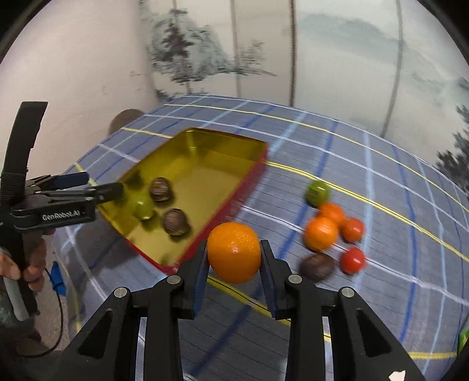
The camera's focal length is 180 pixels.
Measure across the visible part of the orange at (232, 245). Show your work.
Physical span ≈ 3.9 cm
Endpoints: (229, 221), (238, 284)
Span in pixels = √((238 - 229)² + (284 - 221)²) = 64 px
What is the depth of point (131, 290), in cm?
17.4
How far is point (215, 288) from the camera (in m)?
0.177
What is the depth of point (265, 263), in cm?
9.2
